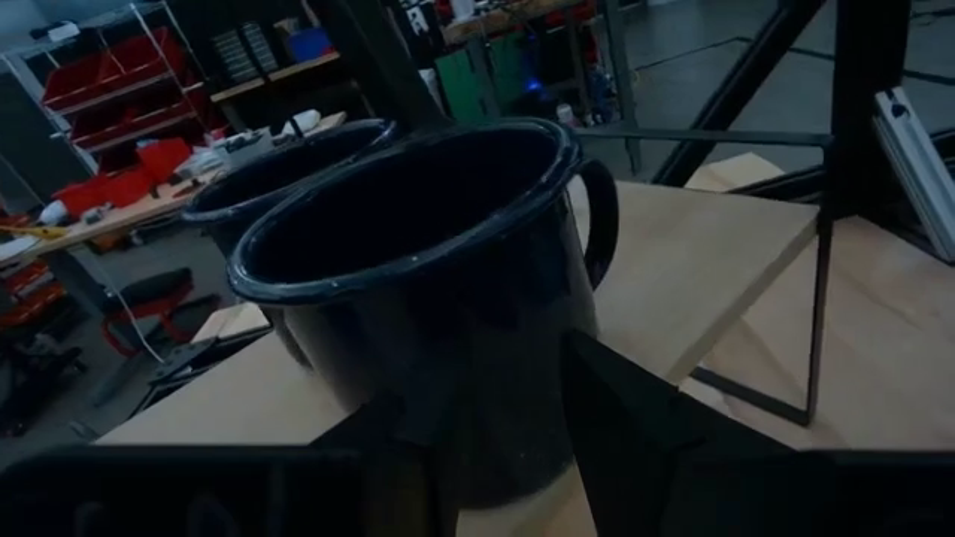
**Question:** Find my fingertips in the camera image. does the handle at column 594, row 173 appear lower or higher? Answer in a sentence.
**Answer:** In the camera image, the handle at column 594, row 173 appears higher than the fingertips.

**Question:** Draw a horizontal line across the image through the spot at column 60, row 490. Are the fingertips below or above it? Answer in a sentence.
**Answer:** In the image, the fingertips are above the spot at column 60, row 490.

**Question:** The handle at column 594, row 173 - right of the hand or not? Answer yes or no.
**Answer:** Yes.

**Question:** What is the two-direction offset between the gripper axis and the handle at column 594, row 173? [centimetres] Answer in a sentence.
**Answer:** It's 2.6 cm to the right and 3.2 cm up.

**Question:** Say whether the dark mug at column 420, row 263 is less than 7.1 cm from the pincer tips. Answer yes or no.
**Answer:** Yes.

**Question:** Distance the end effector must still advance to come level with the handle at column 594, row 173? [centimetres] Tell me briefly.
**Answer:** Estimated 6.1 cm.

